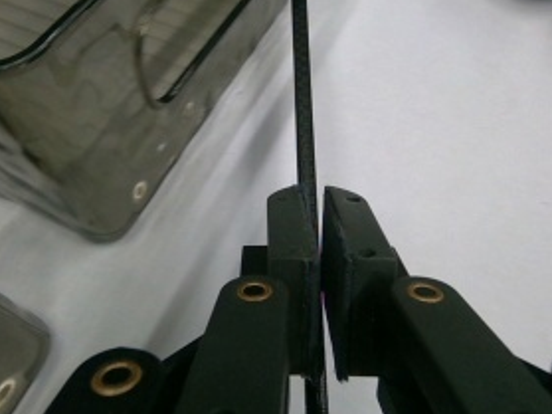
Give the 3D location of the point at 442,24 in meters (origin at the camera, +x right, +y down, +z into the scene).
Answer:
(0.082, -0.089, 0.208)

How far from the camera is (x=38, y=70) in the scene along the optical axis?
81 mm

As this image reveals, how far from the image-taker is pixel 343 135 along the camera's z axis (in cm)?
17.1

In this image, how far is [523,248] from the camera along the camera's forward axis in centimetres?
15.2

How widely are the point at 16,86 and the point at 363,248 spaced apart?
7.2cm

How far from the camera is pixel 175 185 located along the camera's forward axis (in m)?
0.156

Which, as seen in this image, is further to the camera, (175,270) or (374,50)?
(374,50)

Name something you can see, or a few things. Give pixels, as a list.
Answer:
- stick (301, 86)

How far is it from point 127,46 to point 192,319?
8.1cm

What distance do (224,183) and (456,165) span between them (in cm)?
9.0

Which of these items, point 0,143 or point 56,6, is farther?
point 56,6

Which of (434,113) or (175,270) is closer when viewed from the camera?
(175,270)

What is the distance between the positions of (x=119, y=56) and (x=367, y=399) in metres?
0.111

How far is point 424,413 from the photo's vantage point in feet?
0.203

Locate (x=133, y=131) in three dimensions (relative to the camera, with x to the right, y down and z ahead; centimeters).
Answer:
(-4.1, -2.1, 12.2)

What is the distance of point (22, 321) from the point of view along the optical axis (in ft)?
0.365

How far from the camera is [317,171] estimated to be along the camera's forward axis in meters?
0.162

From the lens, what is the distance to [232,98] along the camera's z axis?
17.6cm
